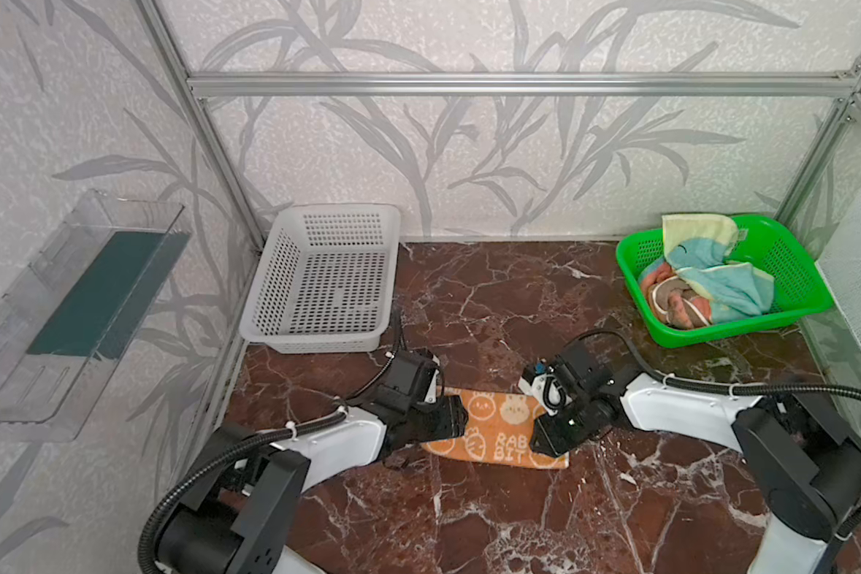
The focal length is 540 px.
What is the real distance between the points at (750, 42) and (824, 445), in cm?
73.0
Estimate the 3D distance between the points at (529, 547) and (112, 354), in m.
0.63
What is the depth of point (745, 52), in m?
0.95
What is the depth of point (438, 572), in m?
0.80
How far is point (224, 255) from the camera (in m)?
1.15
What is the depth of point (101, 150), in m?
0.79
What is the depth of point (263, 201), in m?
1.19
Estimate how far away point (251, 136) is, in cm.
106.9
